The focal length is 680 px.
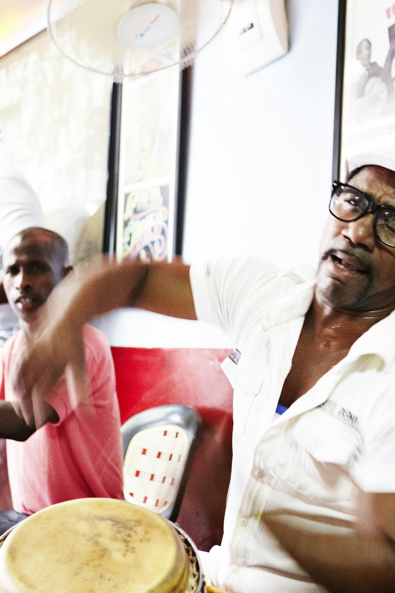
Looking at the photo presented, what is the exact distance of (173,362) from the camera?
9.87ft

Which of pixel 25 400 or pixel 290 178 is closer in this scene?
pixel 25 400

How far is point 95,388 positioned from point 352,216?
1048mm

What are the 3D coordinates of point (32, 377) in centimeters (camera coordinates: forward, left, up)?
(179, 43, -21)

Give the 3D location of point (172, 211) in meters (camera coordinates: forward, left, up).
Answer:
(3.24, 0.12, 0.40)

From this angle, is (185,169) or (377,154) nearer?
(377,154)

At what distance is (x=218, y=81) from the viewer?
3076 millimetres

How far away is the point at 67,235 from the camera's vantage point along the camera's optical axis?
4039mm

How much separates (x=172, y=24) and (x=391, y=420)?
5.66 feet

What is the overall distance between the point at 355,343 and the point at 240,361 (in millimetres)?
308

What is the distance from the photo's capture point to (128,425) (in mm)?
2623

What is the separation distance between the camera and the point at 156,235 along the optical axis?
336cm

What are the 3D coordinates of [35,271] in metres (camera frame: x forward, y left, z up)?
(2.47, 0.58, 0.09)

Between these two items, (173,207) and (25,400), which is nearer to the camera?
(25,400)

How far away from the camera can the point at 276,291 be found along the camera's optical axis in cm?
172

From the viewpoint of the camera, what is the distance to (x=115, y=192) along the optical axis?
3.69 metres

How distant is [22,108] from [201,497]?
123 inches

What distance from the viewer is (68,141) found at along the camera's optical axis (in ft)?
13.6

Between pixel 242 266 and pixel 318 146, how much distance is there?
3.03ft

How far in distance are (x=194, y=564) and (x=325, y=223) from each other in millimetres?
1545

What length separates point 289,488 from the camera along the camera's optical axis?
4.61 ft

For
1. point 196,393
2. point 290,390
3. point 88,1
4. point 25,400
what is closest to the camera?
point 290,390

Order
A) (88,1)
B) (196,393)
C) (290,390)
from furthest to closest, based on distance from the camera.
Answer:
(196,393) → (88,1) → (290,390)
